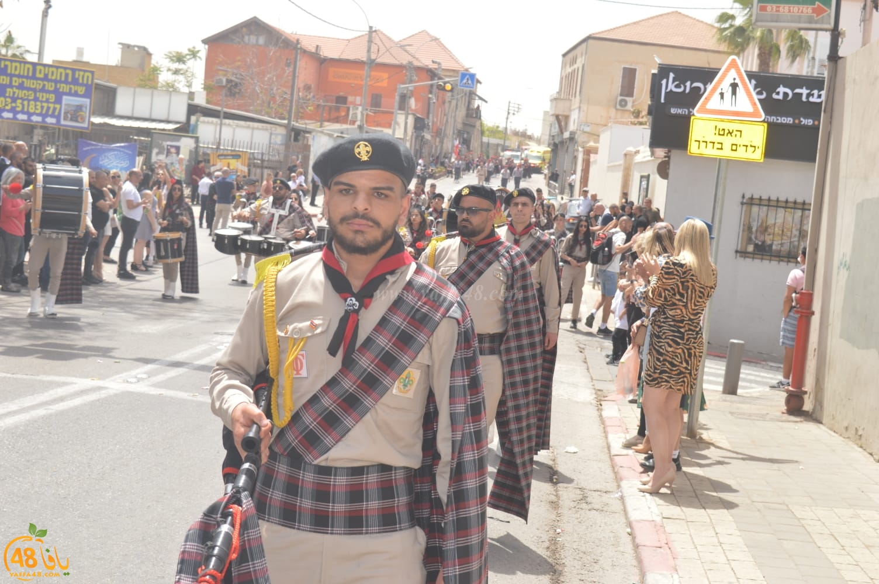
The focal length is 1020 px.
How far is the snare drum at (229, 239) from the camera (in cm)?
925.8
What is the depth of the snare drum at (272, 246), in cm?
975.8
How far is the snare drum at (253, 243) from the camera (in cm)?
943.0
